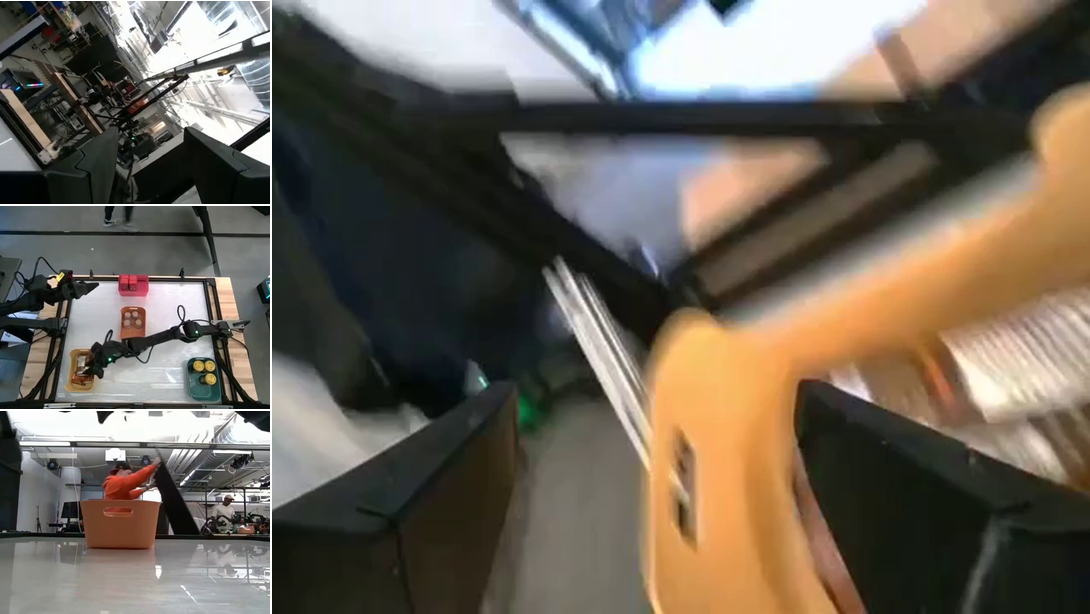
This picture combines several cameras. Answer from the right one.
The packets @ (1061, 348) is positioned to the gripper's right.
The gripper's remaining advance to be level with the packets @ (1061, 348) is 9.4 cm.
